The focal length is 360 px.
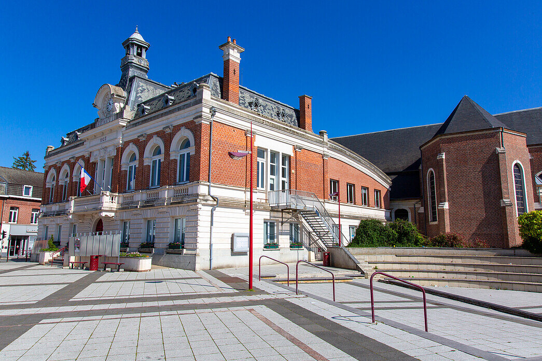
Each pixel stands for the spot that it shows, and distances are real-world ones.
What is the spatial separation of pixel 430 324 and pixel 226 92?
684 inches

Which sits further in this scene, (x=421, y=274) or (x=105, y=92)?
(x=105, y=92)

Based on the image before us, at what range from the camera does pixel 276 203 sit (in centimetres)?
2263

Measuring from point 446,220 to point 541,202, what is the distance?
8.06 m

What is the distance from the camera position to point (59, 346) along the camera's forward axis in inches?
258

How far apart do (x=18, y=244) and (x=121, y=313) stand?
148 feet

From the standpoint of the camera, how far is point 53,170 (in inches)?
1377

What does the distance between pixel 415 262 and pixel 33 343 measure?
57.6 feet

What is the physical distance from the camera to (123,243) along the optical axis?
2416 centimetres

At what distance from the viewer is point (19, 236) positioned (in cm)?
4480

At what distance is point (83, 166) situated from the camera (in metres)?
30.4

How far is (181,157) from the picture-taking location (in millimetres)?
21737

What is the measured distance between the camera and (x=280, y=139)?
2428 cm

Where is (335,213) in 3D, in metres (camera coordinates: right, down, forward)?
(4.97, 2.56, 27.73)

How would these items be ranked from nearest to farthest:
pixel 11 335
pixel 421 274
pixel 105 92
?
1. pixel 11 335
2. pixel 421 274
3. pixel 105 92

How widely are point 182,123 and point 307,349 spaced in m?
17.3

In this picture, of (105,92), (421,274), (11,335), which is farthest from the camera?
(105,92)

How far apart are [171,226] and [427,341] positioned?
1640cm

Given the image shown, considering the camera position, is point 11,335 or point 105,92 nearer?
point 11,335

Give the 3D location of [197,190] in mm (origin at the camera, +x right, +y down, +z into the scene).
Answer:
(-3938, 542, 19493)

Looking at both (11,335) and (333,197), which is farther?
(333,197)

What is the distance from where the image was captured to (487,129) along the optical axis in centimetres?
2657

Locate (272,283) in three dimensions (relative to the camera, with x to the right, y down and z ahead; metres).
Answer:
(0.04, 4.04, 14.23)
